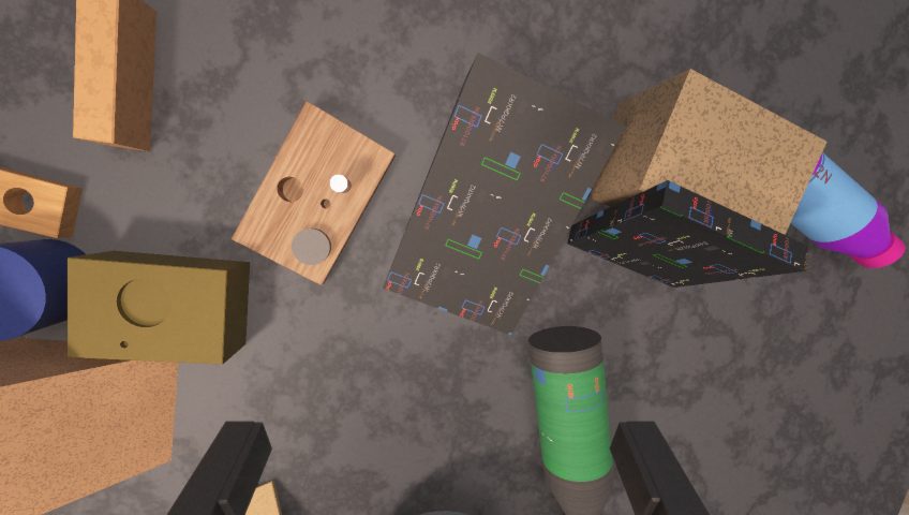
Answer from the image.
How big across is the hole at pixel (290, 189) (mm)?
17
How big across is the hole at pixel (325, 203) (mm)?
7
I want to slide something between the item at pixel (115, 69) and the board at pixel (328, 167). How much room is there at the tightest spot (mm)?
73
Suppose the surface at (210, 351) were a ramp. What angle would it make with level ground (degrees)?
0
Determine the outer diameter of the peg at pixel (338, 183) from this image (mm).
10
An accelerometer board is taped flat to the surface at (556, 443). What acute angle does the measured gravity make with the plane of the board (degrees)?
39
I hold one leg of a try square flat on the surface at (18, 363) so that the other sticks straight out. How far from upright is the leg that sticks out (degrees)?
90
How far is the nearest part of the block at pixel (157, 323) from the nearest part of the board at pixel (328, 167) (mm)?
12
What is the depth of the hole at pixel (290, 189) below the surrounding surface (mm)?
13
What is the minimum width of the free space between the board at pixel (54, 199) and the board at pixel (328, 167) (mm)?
99
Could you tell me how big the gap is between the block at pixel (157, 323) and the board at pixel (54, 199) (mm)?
25
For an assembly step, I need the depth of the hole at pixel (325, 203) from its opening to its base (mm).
11
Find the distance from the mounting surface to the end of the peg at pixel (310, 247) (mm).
6
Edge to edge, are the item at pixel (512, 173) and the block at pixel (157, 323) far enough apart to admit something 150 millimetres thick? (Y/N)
N
